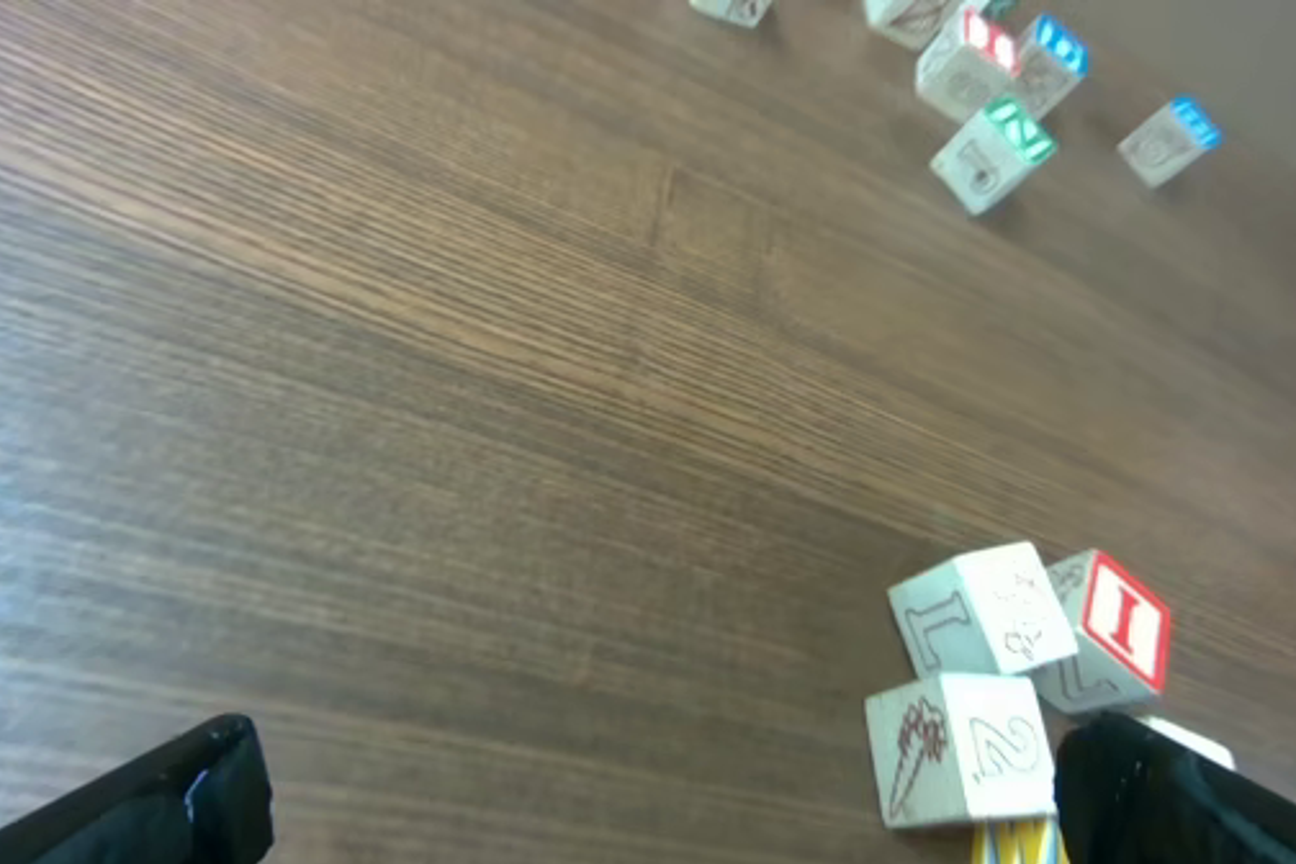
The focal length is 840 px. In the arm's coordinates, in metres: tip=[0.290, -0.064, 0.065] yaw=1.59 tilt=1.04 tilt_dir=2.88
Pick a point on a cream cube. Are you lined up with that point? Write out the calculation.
Cream cube: pixel (1119, 615)
Spot straight below the gripper: (491, 827)
Gap right in the image ~ 0.153 m
Gap up in the image ~ 0.057 m
Image right, in the arm's axes = (cos(yaw), sin(yaw)) = (cos(1.59), sin(1.59)) = (-0.019, 1.000)
Image up, in the arm's axes = (-sin(yaw), cos(yaw)) = (-1.000, -0.019)
Move = gap right * image right + gap up * image up = 0.153 * (-0.019, 1.000) + 0.057 * (-1.000, -0.019) = (-0.060, 0.152) m
New position = tip + move = (0.290, -0.064) + (-0.060, 0.152) = (0.230, 0.088) m
Distance to move = sqrt((-0.060)**2 + 0.152**2) = 0.163 m
Lined up (within 0.02 m)? 0.163 >= 0.02, so no
